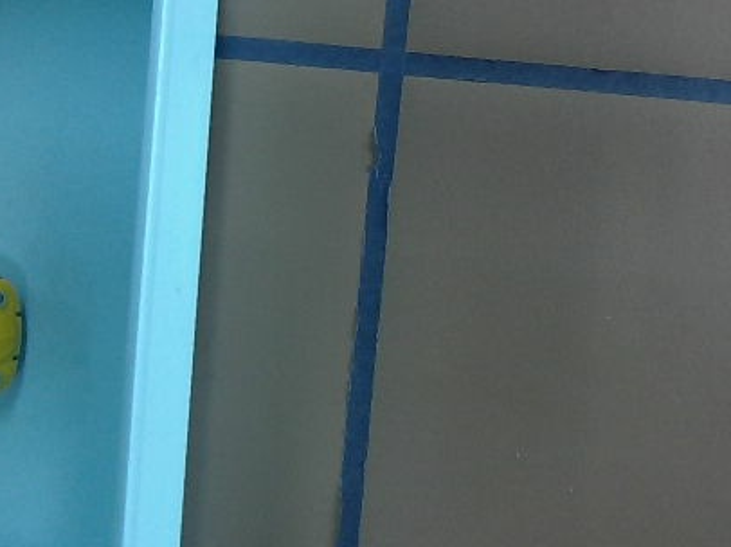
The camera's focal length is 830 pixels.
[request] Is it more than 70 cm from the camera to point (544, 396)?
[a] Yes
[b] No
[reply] [b] No
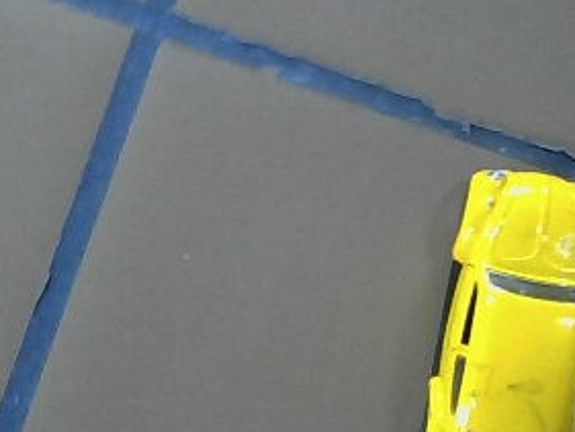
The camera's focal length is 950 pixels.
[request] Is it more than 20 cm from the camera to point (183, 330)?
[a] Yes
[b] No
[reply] [a] Yes
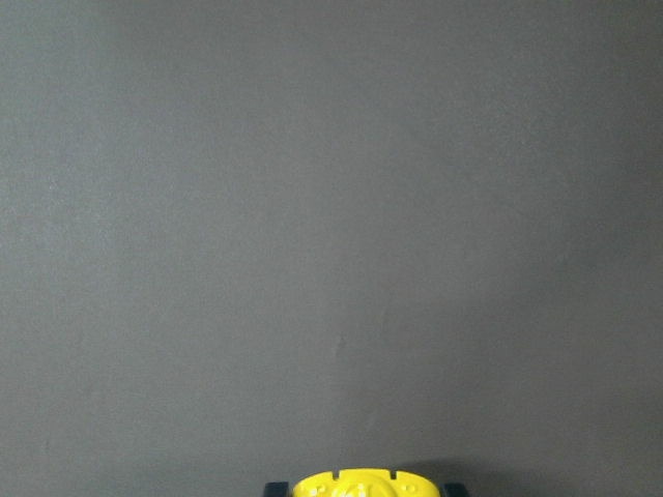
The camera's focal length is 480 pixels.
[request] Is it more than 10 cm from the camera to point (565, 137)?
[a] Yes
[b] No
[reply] [a] Yes
